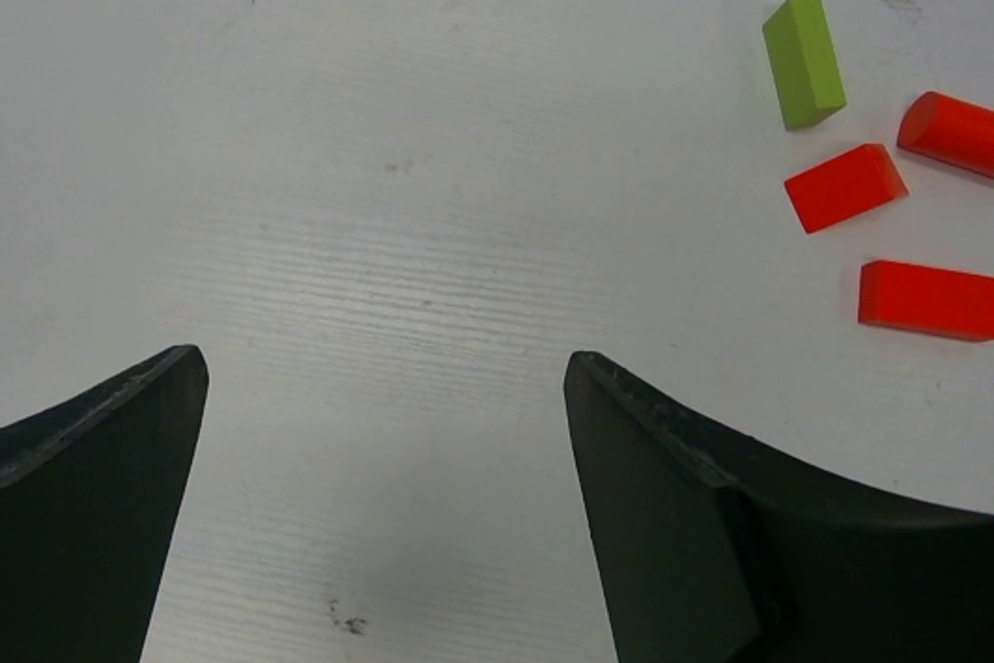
Operator: Which way should I slide the crop box to centre the red block at pixel (901, 297), left or right?
Robot: right
Operator: Once the picture is rotated 180 degrees, which would have the smaller top-origin y pixel value, the red block at pixel (901, 297) or the cylinder at pixel (965, 135)?
Robot: the red block
Operator: If I widen the canvas only on the side where the cylinder at pixel (965, 135) lies relative to the gripper, do I extend the right or left edge?
Robot: right
